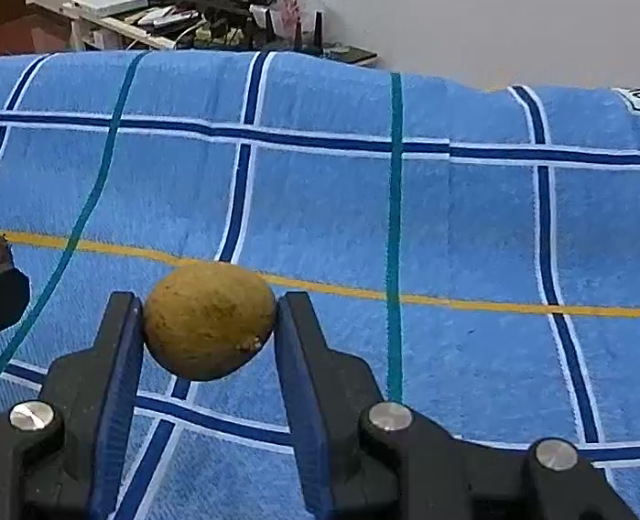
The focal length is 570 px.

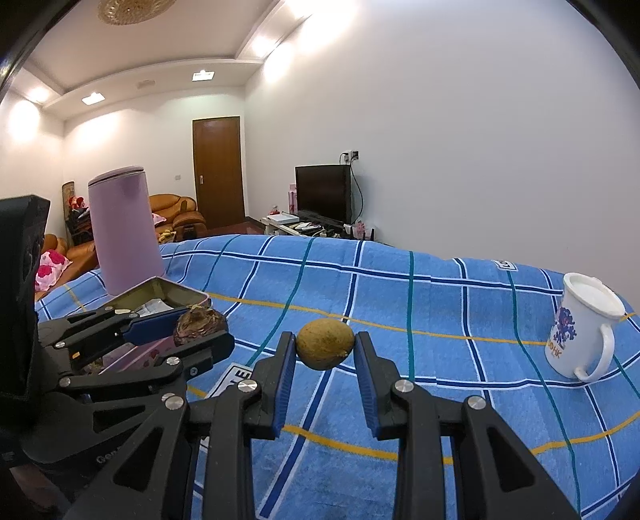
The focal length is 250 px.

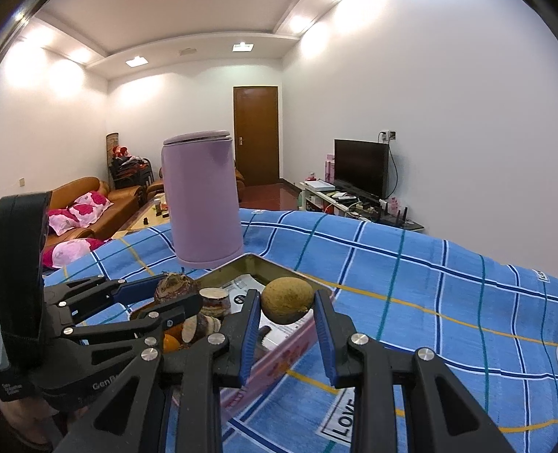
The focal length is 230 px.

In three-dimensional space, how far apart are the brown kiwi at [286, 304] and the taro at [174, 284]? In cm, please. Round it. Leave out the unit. 10
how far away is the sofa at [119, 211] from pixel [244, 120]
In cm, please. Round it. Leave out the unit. 284
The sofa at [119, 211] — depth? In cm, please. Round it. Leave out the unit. 218
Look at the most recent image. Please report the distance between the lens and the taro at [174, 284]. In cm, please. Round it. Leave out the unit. 16
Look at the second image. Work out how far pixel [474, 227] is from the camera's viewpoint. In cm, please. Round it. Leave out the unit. 107
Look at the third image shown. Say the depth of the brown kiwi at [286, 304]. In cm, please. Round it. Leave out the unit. 11
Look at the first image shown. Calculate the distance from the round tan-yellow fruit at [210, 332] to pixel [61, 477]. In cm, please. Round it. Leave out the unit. 5
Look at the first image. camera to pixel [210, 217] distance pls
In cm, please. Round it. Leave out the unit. 27
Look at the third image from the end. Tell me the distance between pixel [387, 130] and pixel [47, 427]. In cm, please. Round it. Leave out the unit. 23
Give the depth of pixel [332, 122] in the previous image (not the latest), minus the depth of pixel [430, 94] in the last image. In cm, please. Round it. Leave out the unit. 71
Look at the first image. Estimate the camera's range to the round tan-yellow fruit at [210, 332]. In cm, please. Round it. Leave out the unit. 11
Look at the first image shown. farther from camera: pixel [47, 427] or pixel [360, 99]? pixel [360, 99]
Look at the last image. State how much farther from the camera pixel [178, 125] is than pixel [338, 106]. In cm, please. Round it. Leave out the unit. 143
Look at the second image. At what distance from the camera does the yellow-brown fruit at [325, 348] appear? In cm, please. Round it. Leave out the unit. 11
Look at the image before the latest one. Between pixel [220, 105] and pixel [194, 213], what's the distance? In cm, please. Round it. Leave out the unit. 213
